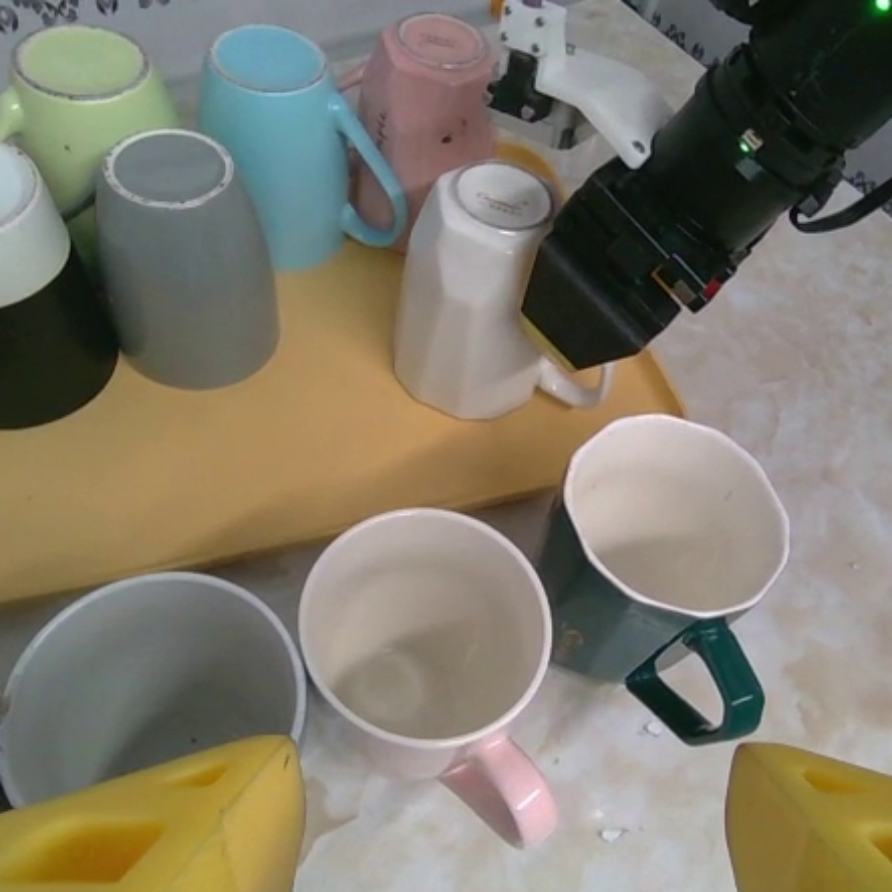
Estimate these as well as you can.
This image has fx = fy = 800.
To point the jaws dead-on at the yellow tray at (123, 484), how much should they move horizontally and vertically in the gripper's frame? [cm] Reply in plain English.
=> Go 18.1 centimetres left and 8.5 centimetres down.
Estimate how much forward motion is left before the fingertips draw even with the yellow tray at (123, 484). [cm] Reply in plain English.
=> About 25.8 centimetres, forward only.
